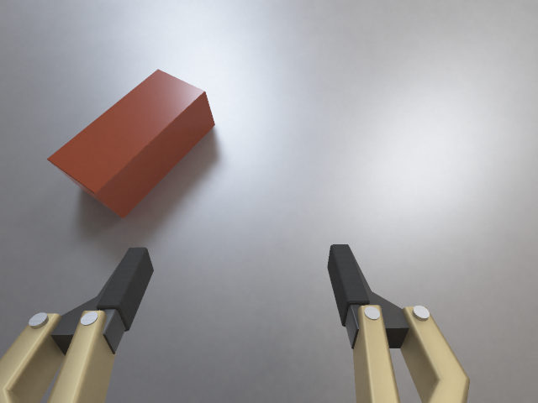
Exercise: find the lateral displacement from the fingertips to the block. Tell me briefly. Something like 3.2in to the left.
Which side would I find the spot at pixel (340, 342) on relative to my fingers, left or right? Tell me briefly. From what I can see, right.
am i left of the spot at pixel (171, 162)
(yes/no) no
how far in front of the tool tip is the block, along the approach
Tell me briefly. Still 4.6in.
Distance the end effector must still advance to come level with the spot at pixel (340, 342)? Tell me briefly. Close to 0.5in.
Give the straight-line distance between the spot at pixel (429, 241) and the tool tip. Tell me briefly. approx 6.0in
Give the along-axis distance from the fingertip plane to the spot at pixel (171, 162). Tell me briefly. Close to 5.3in.
